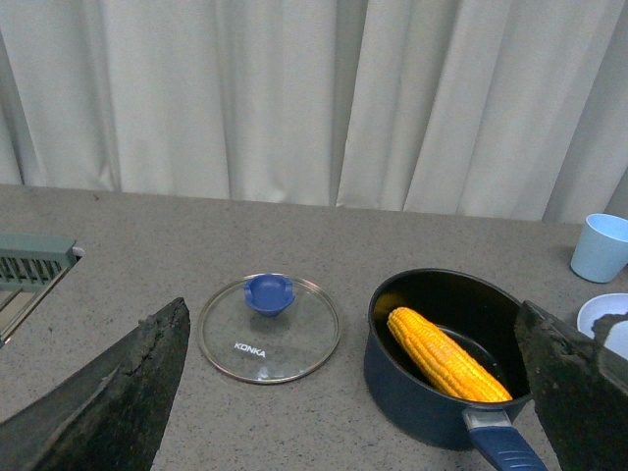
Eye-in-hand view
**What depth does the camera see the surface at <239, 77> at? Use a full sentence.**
The estimated depth of the surface at <239, 77> from the camera is 615 millimetres.

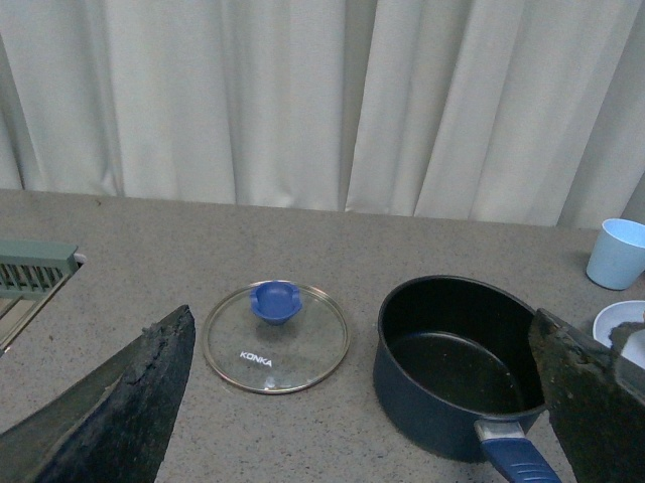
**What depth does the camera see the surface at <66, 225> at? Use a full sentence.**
The estimated depth of the surface at <66, 225> from the camera is 641 millimetres.

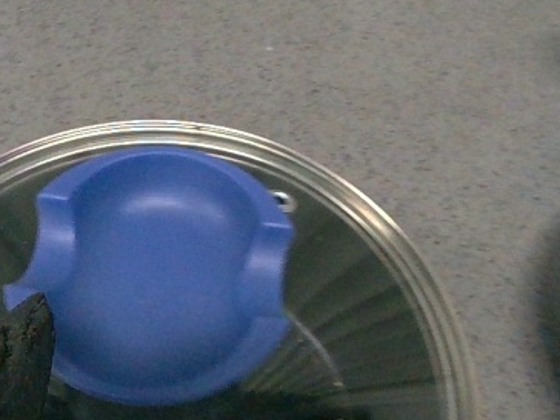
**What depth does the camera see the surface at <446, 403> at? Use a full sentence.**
The estimated depth of the surface at <446, 403> from the camera is 167 millimetres.

